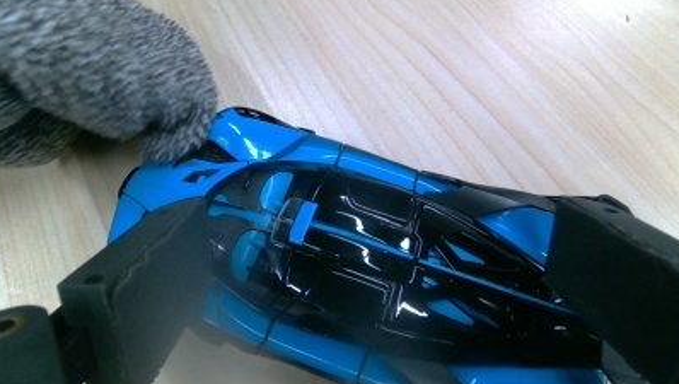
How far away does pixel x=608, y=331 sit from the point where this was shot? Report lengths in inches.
2.6 inches.

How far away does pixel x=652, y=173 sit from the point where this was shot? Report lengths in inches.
5.5 inches.

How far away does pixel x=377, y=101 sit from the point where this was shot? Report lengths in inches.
6.0 inches.

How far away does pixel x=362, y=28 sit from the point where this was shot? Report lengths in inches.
6.7 inches.

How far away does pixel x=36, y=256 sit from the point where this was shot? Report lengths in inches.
4.7 inches.

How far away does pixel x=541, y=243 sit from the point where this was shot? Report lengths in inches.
3.6 inches.

